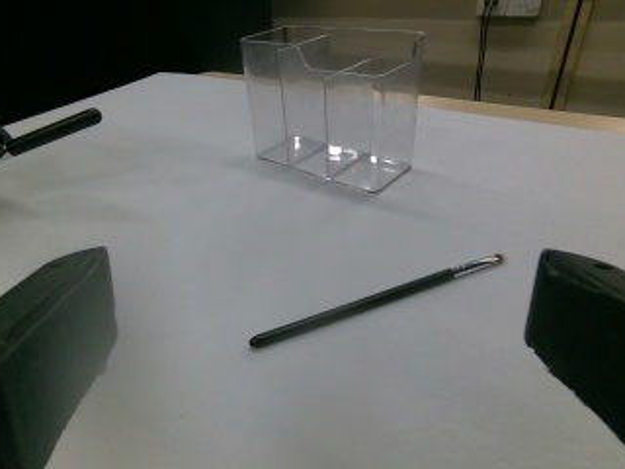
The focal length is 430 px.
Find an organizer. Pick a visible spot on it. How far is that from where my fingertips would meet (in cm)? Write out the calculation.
Where the fingertips would meet: pixel (314, 258), depth ≈ 11.2 cm
Organizer: pixel (331, 75), depth ≈ 28.2 cm
Forward = object depth - fingertip depth = 28.2 - 11.2 = 17.0 cm
Right of the fingertips ≈ 2.5 cm
Down from the fingertips ≈ -11.2 cm
Straight-line distance = sqrt(forward^2 + right^2 + down^2) = sqrt(17.0^2 + 2.5^2 + (-11.2)^2) = 20.5 cm
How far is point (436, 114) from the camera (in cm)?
42.9
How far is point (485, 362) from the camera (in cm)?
18.4
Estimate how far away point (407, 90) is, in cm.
29.0
